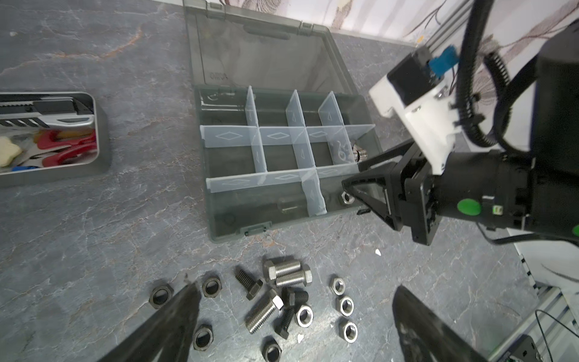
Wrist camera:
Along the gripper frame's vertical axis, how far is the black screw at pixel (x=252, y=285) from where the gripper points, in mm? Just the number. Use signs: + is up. -138
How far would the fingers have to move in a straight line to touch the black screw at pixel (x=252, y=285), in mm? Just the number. 182
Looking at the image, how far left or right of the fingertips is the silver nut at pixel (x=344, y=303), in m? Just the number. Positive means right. 0.076
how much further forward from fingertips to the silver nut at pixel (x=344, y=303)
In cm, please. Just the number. 13.1
